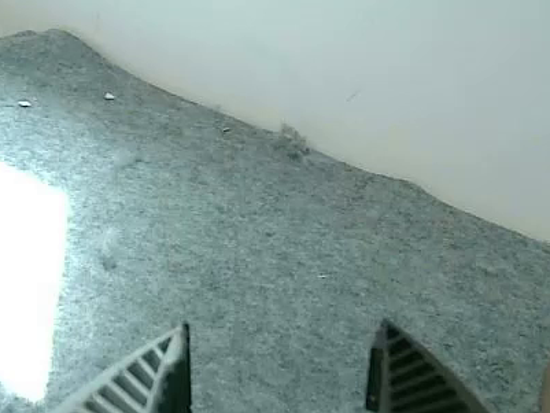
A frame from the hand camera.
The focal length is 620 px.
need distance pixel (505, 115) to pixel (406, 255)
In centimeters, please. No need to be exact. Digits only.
13
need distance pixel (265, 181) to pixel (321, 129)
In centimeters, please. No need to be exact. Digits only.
8
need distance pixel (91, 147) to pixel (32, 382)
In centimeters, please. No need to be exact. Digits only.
22
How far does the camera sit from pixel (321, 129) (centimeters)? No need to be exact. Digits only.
52
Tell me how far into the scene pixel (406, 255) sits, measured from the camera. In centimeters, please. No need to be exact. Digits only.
42
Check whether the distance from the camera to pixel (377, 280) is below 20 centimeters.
no
